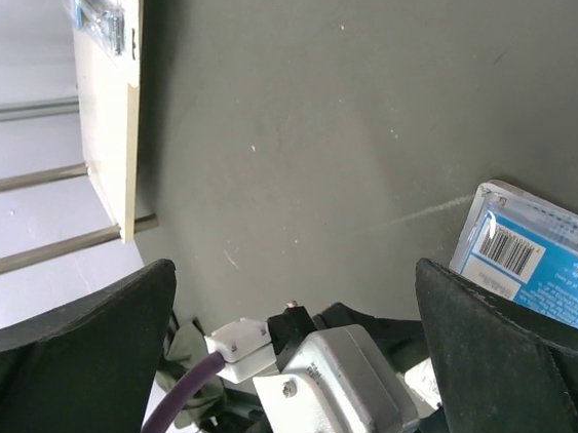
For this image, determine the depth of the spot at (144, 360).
About 12.1 centimetres.
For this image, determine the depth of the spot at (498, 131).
About 22.0 centimetres.
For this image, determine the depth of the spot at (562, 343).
About 7.3 centimetres.
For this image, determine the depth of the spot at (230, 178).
About 47.8 centimetres.
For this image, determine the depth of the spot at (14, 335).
About 8.1 centimetres.
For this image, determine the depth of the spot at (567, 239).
About 19.5 centimetres.
